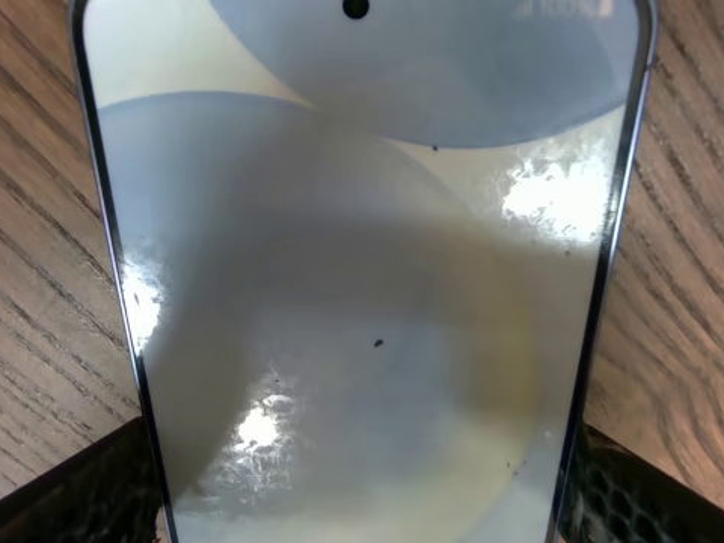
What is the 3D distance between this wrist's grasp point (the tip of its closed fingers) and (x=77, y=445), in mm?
58

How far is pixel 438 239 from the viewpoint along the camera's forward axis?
0.074 m

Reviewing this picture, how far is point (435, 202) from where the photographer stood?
0.237ft

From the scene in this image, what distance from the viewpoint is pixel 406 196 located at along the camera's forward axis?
0.236 ft

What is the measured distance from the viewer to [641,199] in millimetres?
79

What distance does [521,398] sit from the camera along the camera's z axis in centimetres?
8.4

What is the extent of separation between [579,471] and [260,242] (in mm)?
69

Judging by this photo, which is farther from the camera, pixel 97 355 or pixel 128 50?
pixel 97 355

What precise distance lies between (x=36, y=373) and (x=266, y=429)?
4.6 centimetres

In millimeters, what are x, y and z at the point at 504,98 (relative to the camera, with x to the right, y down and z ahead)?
(20, -24, 67)

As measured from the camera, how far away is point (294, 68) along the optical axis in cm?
6.6

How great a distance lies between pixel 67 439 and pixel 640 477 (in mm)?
104

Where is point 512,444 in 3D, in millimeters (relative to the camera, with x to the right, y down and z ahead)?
(27, 31, 86)

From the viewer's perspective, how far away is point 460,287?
77 millimetres

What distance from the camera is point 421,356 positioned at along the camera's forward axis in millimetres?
81

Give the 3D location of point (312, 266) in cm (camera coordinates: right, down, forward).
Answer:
(-0.8, -0.1, 7.6)

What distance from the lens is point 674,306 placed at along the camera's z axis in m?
0.086

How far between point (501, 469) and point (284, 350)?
45mm

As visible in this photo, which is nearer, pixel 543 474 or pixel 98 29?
pixel 98 29

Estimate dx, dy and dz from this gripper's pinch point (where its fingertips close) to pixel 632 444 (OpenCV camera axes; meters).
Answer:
(0.054, 0.001, 0.001)

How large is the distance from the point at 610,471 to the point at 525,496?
1.9 cm

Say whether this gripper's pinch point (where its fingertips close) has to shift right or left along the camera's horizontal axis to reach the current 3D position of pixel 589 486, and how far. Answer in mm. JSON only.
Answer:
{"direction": "right", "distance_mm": 39}

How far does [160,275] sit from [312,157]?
0.031m
